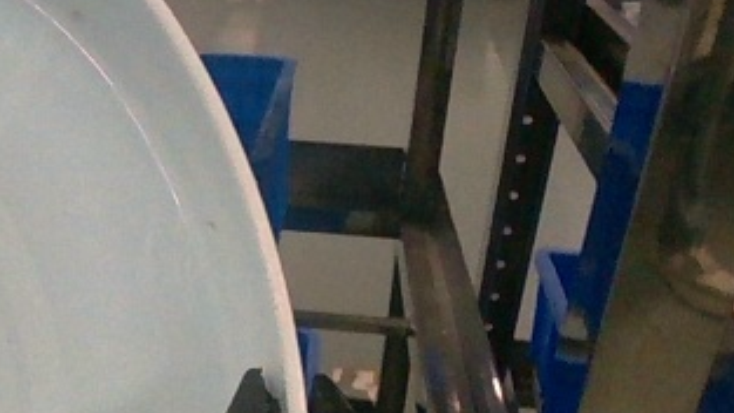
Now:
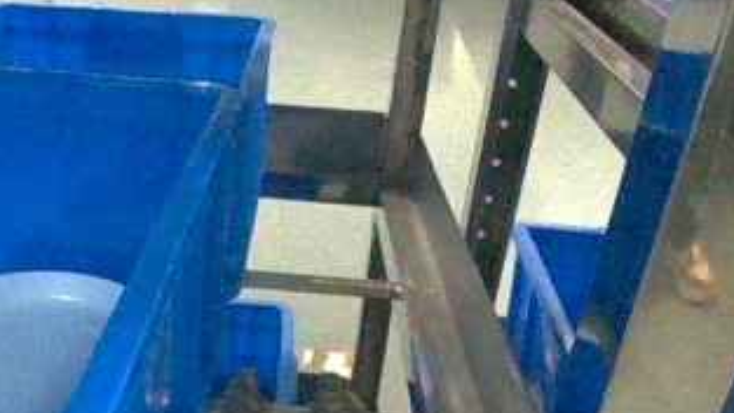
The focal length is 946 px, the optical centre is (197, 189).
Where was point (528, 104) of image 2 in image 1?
[543, 140]
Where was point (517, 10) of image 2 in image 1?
[529, 55]
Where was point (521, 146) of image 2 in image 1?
[538, 181]
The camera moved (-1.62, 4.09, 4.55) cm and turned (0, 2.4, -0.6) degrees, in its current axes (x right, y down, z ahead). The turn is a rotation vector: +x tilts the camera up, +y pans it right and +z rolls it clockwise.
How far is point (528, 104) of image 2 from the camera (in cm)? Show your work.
In image 1: (543, 140)
Lens distortion: small
Corrected for the turn = (543, 140) rotated by (0, -2.4, 0.6) degrees = (499, 144)
Shift in y = 144 - 104 = 40 px
Pixels from centre = 144 - 189 = -45 px
Depth = (focal length × move down - pixels from centre × move ahead) / shift = (946 × 4.09 - (-45) × 4.55) / 40 = (3869.14 - (-204.75)) / 40 = 4073.89 / 40 = 101.8 cm
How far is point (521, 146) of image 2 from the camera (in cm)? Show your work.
In image 1: (538, 181)
Lens distortion: small
Corrected for the turn = (538, 181) rotated by (0, -2.4, 0.6) degrees = (494, 184)
Shift in y = 184 - 146 = 38 px
Pixels from centre = 184 - 189 = -5 px
Depth = (focal length × move down - pixels from centre × move ahead) / shift = (946 × 4.09 - (-5) × 4.55) / 38 = (3869.14 - (-22.75)) / 38 = 3891.89 / 38 = 102.4 cm
